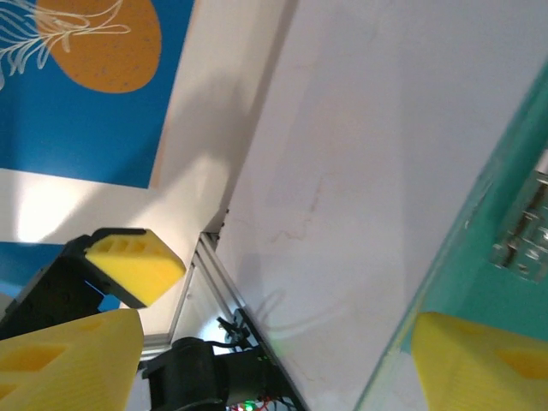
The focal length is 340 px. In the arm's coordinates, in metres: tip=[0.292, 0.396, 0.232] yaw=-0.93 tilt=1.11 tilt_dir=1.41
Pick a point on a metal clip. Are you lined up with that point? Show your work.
Metal clip: pixel (523, 230)
Spot straight below the gripper: right of the picture
Error right in the picture: about -0.006 m
Error up in the picture: about 0.049 m
Picture right, in the arm's axes = (cos(yaw), sin(yaw)) = (cos(-0.93), sin(-0.93)) = (0.598, -0.802)
Picture up, in the arm's axes = (-sin(yaw), cos(yaw)) = (0.802, 0.598)
Move = error right * picture right + error up * picture up = -0.006 * (0.598, -0.802) + 0.049 * (0.802, 0.598) = (0.036, 0.034) m
New position = tip + move = (0.292, 0.396) + (0.036, 0.034) = (0.328, 0.430) m
Length of the move = sqrt(0.036^2 + 0.034^2) = 0.050 m
Lined up (within 0.02 m)? 0.050 >= 0.02, so no
